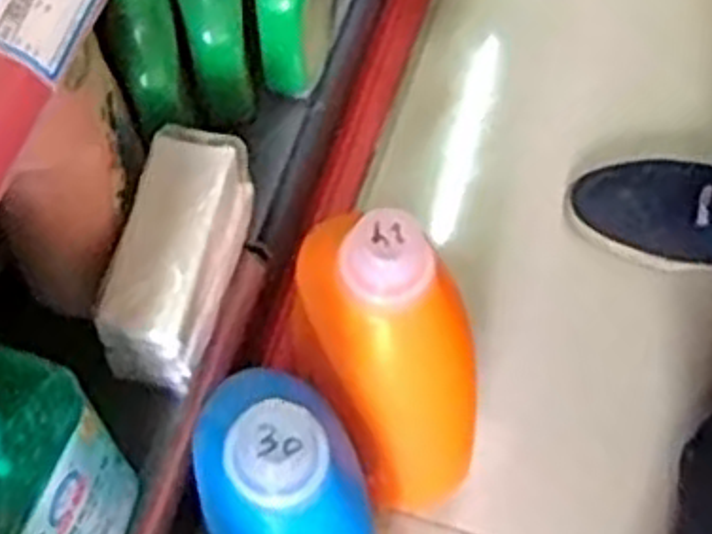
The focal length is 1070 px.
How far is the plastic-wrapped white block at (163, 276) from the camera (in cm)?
69.5
